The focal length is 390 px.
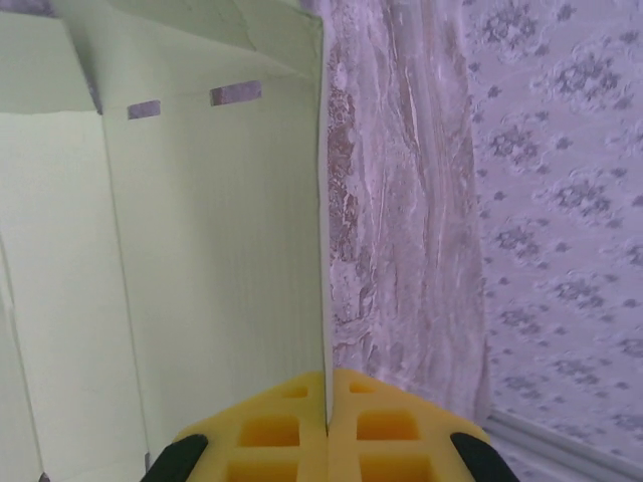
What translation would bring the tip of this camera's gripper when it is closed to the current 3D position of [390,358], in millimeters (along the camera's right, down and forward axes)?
(59, 70, 258)

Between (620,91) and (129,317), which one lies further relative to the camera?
(620,91)

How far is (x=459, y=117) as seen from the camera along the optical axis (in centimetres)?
39.1

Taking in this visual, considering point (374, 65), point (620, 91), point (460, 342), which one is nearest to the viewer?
point (374, 65)

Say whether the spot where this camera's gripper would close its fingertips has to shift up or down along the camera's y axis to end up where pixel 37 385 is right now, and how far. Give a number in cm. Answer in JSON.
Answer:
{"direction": "down", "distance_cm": 2.5}

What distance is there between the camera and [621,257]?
0.40 metres

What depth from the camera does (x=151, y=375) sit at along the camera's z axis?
0.625ft

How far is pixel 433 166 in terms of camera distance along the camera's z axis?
36.5 cm

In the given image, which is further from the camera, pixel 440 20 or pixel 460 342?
pixel 460 342

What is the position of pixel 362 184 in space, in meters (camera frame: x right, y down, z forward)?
(0.029, -0.043, 0.292)

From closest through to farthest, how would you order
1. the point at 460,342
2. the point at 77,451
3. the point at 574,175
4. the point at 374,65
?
the point at 77,451 < the point at 374,65 < the point at 574,175 < the point at 460,342

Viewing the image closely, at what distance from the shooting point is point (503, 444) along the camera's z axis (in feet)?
1.90

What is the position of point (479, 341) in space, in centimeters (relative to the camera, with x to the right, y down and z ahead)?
(20.1, 12.9, 50.0)

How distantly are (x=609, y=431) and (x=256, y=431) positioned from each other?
601mm

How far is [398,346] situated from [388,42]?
0.26 metres

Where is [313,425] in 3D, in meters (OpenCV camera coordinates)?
(-0.002, 0.031, 0.067)

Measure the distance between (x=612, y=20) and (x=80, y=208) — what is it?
41.4 cm

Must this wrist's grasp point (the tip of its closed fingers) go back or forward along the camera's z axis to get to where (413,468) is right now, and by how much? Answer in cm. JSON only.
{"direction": "back", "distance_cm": 3.4}

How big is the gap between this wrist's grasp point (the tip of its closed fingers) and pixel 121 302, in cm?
13.2

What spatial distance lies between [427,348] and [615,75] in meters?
0.30

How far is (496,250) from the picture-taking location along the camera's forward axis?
48.4 cm

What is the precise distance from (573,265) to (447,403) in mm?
210

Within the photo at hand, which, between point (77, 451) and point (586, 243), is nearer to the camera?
point (77, 451)

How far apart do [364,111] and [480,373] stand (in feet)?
1.31

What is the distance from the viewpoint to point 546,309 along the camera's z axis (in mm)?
476

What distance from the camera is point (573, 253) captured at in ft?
1.40

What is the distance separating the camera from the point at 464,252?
1.434 feet
